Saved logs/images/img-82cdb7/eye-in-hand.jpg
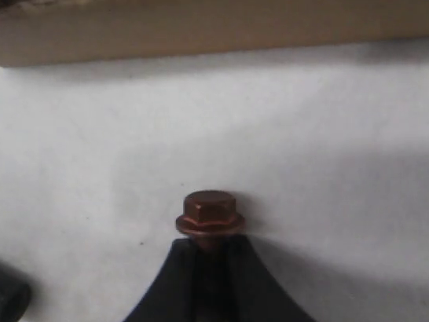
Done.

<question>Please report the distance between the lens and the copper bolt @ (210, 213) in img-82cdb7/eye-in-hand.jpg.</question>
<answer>104 millimetres</answer>
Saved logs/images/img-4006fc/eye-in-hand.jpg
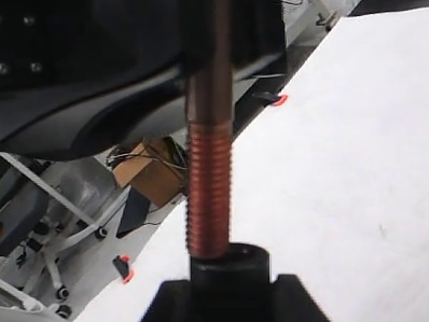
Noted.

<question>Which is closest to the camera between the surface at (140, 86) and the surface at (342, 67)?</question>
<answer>the surface at (140, 86)</answer>
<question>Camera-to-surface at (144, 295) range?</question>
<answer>612 millimetres</answer>
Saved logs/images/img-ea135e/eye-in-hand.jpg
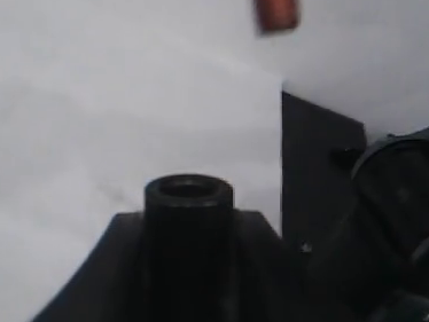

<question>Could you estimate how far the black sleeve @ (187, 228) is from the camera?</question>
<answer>102 millimetres</answer>
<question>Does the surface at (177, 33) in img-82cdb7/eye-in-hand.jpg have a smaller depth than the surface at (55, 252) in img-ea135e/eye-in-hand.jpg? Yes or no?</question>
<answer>yes</answer>
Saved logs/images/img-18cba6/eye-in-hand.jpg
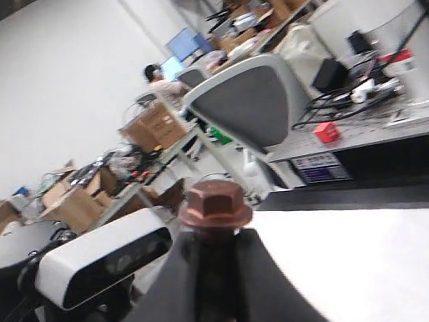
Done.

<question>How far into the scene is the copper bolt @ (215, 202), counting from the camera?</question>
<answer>102 millimetres</answer>
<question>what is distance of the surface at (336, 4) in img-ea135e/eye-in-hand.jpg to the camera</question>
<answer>677 millimetres</answer>
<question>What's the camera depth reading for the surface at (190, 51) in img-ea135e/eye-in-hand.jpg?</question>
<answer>724 millimetres</answer>
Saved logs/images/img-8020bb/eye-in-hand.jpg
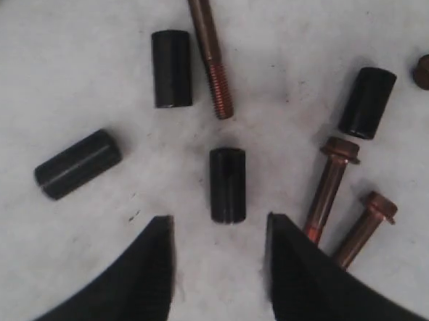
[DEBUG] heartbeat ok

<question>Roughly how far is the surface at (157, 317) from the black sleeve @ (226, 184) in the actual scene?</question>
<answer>86 millimetres</answer>
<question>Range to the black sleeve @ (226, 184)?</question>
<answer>172 millimetres</answer>
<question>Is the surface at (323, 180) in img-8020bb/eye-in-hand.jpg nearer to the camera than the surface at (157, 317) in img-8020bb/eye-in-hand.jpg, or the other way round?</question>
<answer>the surface at (157, 317) in img-8020bb/eye-in-hand.jpg</answer>
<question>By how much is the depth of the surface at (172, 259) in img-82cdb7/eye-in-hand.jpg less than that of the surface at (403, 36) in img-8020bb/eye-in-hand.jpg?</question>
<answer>87 millimetres</answer>
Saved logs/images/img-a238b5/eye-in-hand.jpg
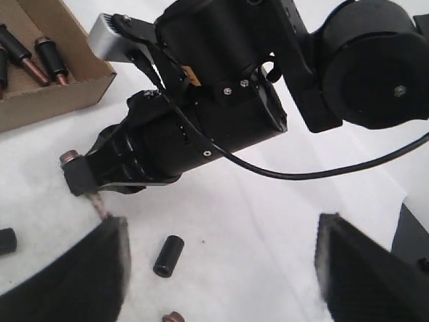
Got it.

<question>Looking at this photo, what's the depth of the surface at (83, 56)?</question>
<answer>355 millimetres</answer>
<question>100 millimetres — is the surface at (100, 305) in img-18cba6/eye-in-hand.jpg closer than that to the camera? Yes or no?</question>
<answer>no</answer>
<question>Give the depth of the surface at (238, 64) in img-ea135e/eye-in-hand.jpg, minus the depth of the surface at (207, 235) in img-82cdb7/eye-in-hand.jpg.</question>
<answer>644 millimetres</answer>
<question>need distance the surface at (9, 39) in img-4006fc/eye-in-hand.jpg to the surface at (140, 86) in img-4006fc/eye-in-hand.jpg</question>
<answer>38 millimetres</answer>
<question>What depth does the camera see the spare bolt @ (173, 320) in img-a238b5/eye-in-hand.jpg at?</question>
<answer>292 millimetres</answer>
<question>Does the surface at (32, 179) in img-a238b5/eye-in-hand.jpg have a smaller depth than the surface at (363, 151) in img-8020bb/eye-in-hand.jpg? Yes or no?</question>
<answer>no</answer>
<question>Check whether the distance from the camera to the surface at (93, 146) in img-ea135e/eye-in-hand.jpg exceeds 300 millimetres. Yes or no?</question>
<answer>yes</answer>
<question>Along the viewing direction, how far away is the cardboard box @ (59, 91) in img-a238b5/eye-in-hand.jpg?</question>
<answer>303 millimetres</answer>
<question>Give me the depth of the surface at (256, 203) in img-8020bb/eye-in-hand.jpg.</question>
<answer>194 millimetres</answer>
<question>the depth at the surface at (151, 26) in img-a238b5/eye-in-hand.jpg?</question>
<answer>222 millimetres</answer>
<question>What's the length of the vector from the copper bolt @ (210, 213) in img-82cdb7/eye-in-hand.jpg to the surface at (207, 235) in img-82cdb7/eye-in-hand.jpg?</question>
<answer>6 millimetres</answer>
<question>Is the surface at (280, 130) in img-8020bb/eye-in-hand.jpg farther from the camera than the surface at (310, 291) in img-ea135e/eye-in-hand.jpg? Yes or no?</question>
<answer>yes</answer>
